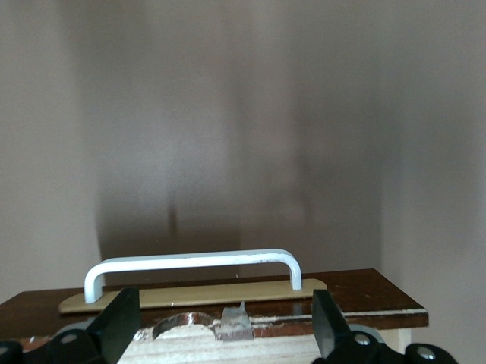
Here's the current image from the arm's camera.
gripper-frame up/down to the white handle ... Up: 0.002 m.
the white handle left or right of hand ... Right.
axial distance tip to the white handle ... 0.064 m.
